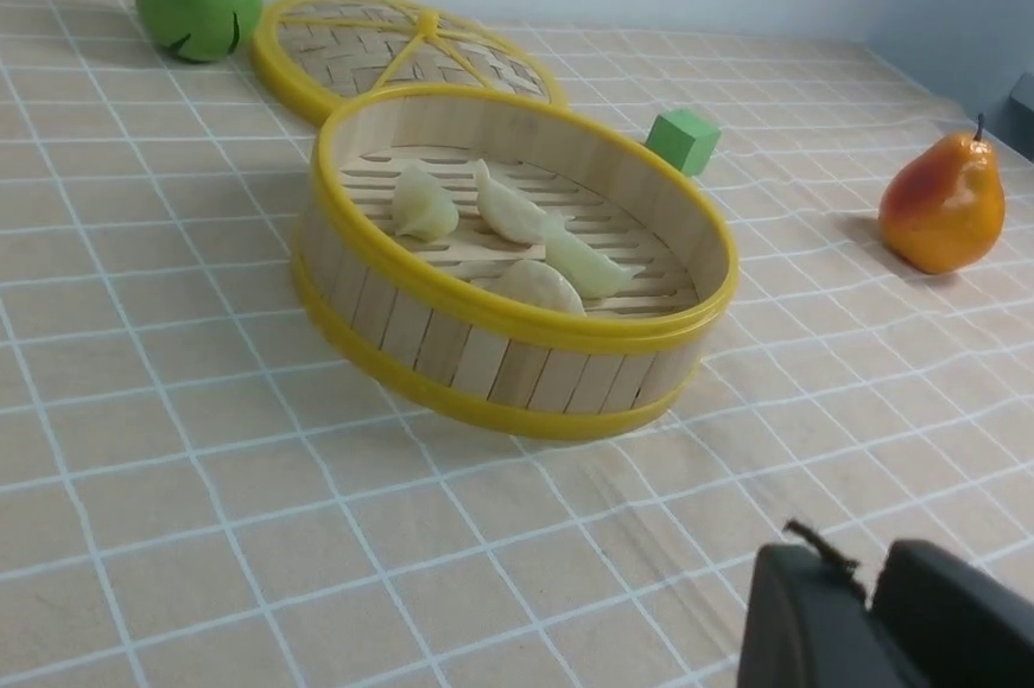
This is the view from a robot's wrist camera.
object width the round bamboo steamer at pixel (532, 371): 20 cm
object width the pale dumpling at pixel (426, 217): 3 cm
